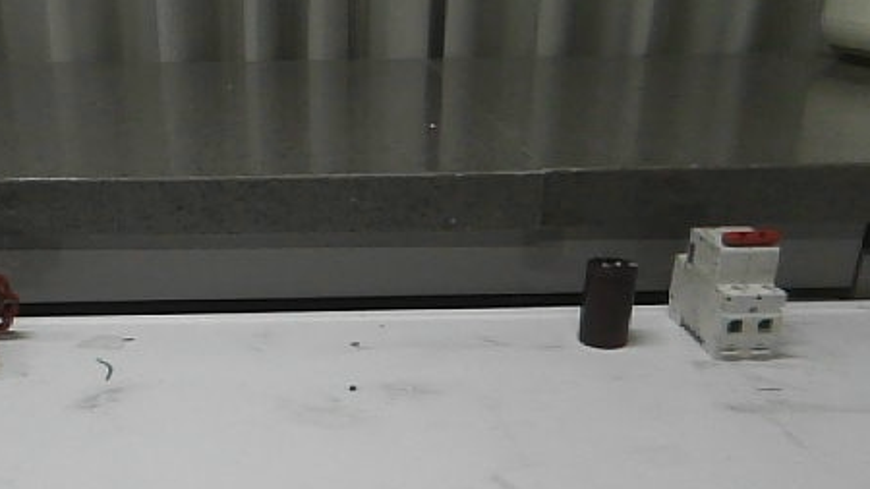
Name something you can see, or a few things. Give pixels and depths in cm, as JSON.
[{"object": "dark brown cylindrical coupling", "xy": [609, 285], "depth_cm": 57.5}]
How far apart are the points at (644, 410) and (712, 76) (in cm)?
91.1
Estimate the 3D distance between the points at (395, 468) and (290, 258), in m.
0.238
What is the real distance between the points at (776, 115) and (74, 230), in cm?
108.0
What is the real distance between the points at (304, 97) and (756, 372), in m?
0.854
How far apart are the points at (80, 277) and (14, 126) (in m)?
0.771
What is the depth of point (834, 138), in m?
1.073
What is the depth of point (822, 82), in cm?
112.8
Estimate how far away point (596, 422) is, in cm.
50.6
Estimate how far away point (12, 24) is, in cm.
128.3
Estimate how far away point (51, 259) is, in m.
0.651
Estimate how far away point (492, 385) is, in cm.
54.8
